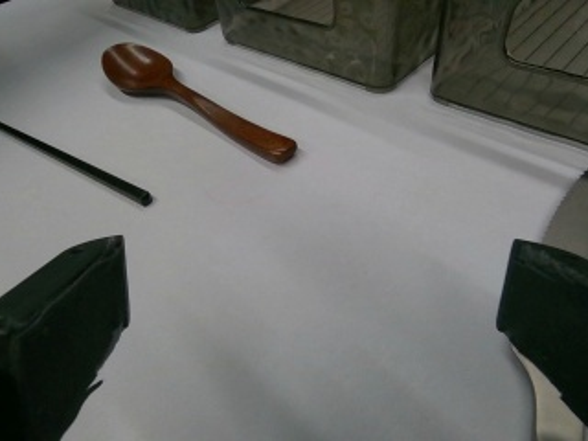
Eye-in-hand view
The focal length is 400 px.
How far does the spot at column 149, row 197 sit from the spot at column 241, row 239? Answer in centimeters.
It comes to 5.7cm.

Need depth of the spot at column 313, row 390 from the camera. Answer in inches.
I'd say 5.0in.

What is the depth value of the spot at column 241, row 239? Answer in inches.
It's about 6.8in away.

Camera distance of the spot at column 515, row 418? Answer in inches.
It's 4.6in away.

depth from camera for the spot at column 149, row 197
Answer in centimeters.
The depth is 19.4cm.

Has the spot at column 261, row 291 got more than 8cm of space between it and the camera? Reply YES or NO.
YES

